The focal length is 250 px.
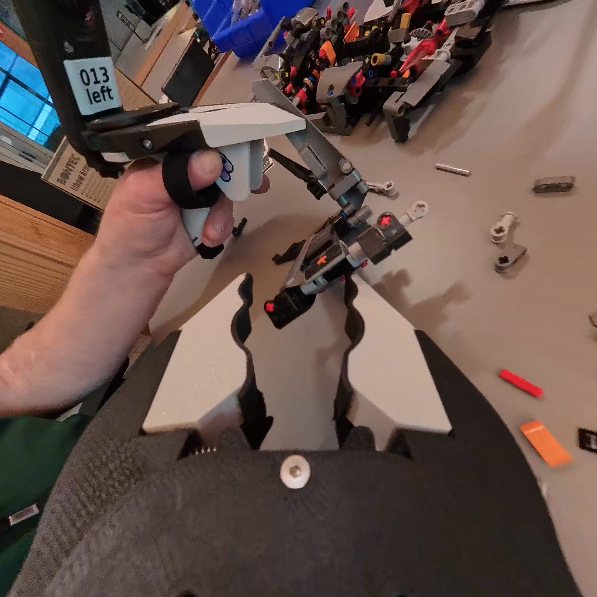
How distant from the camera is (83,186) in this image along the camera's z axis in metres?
0.561

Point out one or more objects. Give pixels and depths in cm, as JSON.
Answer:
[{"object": "red axle", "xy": [520, 382], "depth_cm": 11.3}, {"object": "thin grey panel", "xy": [310, 145], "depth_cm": 16.4}, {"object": "grey axle", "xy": [452, 169], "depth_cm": 16.9}]

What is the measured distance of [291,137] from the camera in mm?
167

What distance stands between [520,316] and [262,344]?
0.174m

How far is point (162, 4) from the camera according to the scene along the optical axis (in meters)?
3.682

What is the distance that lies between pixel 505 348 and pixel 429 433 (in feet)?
0.315

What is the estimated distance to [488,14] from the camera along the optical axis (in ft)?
0.549

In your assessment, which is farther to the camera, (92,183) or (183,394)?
(92,183)

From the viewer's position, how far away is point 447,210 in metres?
0.165

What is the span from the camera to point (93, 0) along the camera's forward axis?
0.524ft

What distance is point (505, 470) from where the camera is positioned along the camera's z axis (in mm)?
54

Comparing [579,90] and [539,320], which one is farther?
[579,90]

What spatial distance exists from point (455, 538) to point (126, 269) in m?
0.274

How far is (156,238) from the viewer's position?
20.9cm

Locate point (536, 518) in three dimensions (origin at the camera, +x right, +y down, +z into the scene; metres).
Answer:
(0.045, 0.041, 0.047)

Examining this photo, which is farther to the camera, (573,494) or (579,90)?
(579,90)

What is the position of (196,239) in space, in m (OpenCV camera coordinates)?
(-0.098, -0.057, 0.241)

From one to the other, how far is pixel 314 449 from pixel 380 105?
271 millimetres
